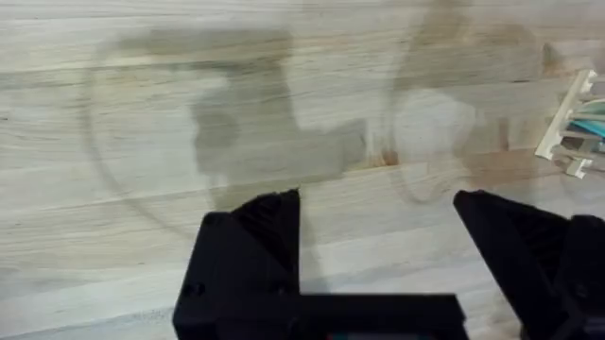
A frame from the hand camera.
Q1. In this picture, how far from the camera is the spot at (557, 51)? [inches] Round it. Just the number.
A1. 18

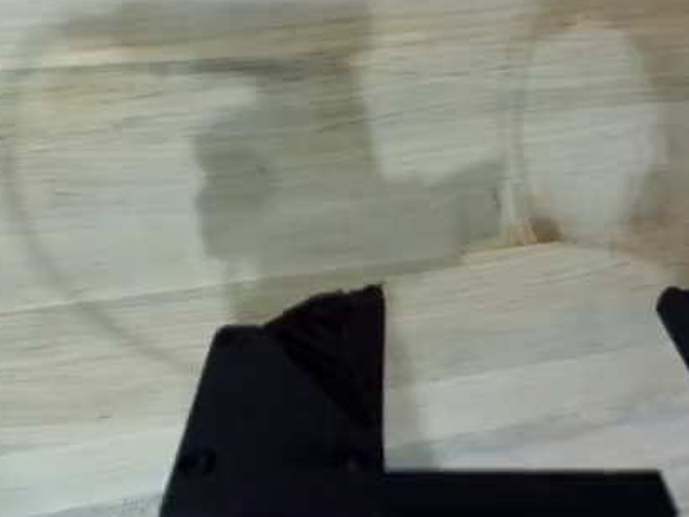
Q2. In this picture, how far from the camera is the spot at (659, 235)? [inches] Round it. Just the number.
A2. 17

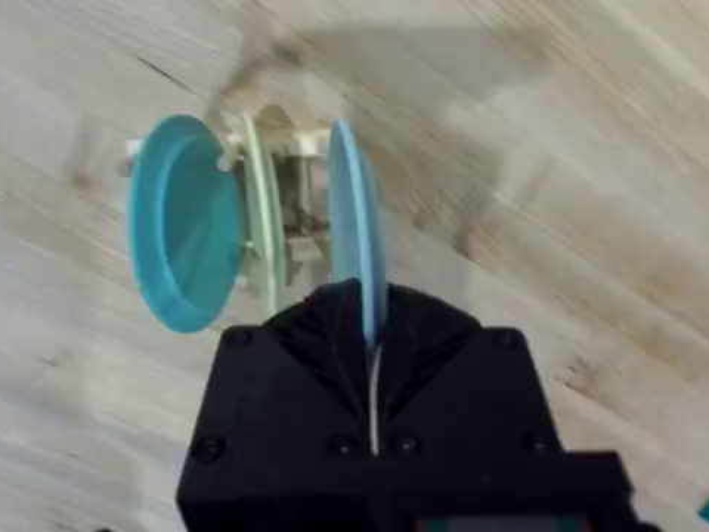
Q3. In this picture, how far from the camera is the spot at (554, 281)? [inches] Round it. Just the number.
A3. 16

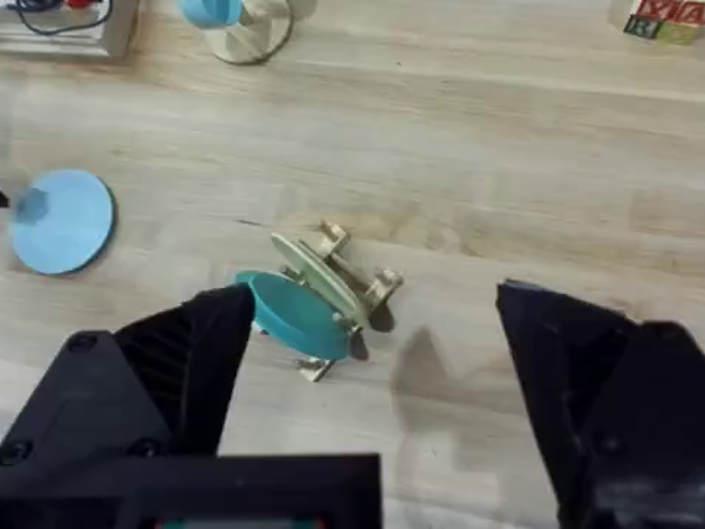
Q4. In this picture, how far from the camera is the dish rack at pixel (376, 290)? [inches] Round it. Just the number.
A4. 20

